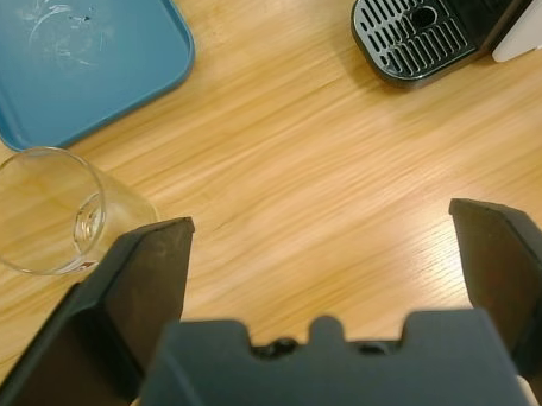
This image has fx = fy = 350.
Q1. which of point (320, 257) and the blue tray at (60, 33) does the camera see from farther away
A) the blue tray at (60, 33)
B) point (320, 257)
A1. A) the blue tray at (60, 33)

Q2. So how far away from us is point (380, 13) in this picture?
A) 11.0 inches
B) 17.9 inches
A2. A) 11.0 inches

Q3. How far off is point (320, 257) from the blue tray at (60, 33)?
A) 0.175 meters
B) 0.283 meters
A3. B) 0.283 meters

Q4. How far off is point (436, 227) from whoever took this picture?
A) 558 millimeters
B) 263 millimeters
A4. B) 263 millimeters

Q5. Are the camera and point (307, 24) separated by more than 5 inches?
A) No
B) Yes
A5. B) Yes

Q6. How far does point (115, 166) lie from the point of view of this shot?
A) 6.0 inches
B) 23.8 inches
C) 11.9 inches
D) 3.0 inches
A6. C) 11.9 inches

